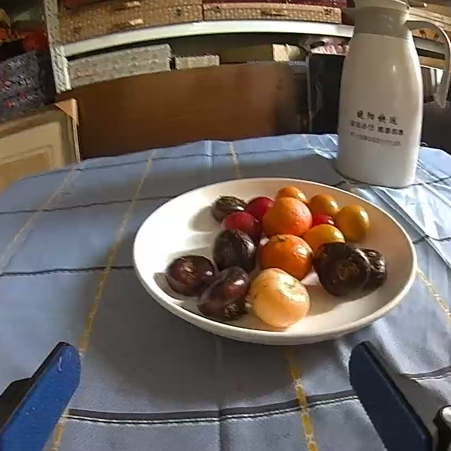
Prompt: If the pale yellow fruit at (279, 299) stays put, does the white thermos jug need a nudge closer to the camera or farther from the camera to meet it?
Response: closer

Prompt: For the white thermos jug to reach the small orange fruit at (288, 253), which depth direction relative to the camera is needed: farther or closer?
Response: closer

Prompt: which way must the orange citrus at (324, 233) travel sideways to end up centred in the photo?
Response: left

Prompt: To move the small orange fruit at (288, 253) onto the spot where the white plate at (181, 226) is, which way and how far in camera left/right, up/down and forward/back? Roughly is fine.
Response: left by 9 centimetres, up by 3 centimetres, forward by 9 centimetres

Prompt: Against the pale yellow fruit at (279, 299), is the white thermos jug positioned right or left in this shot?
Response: right

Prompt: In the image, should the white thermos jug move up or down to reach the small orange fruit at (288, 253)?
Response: down

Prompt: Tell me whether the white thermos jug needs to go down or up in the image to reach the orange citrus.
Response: down

